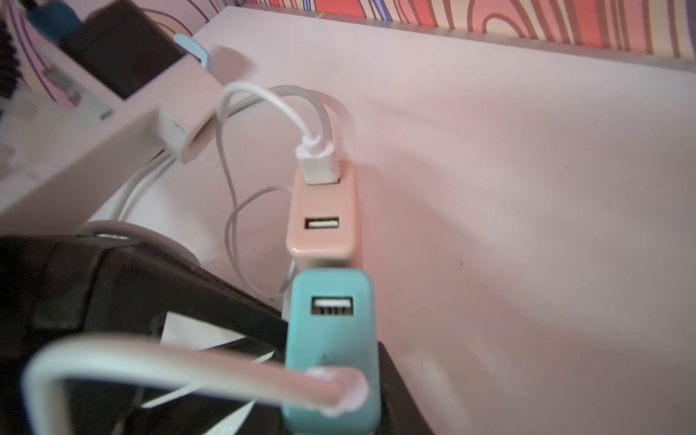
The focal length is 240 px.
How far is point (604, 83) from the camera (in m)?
0.16
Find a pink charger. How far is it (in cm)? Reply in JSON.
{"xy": [322, 218], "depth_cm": 9.2}
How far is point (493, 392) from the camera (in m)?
0.11
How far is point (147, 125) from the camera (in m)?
0.09
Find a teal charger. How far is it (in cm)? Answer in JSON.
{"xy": [331, 339], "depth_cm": 7.2}
